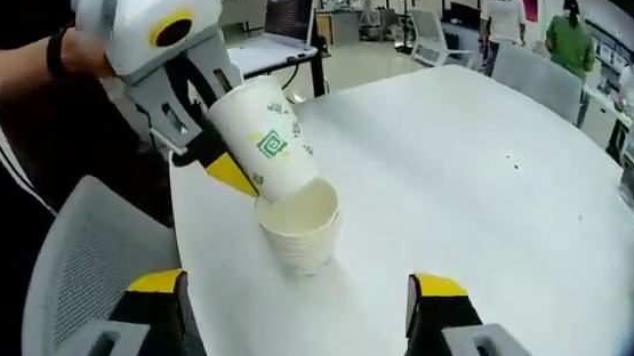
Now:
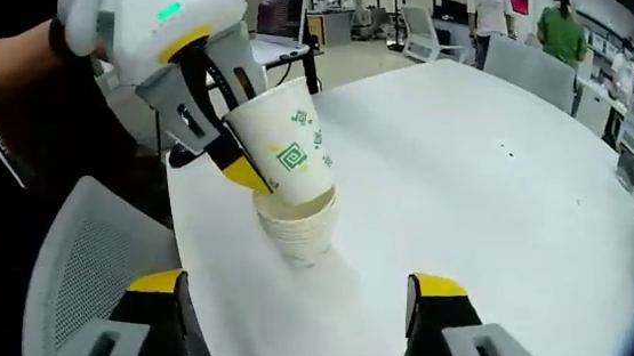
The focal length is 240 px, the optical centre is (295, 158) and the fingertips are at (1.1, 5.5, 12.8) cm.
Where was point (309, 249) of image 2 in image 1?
[309, 260]
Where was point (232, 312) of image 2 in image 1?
[231, 316]
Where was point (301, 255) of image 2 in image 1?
[301, 264]
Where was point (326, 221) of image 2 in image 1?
[326, 234]
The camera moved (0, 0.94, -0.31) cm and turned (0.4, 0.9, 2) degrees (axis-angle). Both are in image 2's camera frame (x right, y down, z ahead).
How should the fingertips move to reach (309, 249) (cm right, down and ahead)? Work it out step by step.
Match in image 1: (309, 260)
Lens distortion: too large to triangulate
Estimated depth: about 21.2 cm
Right of the camera: about 1.2 cm
Down from the camera: about 8.4 cm
From the fingertips = (right, down, depth) - fingertips = (1.2, 8.4, 21.2) - (1.1, 5.5, 12.8) = (0.1, 2.9, 8.4) cm
Between the fingers? no
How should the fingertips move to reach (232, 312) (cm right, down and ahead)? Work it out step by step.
Match in image 1: (231, 316)
Lens distortion: too large to triangulate
Estimated depth: about 22.4 cm
Right of the camera: about -7.1 cm
Down from the camera: about 17.3 cm
From the fingertips = (right, down, depth) - fingertips = (-7.1, 17.3, 22.4) - (1.1, 5.5, 12.8) = (-8.2, 11.8, 9.6) cm
Between the fingers? no
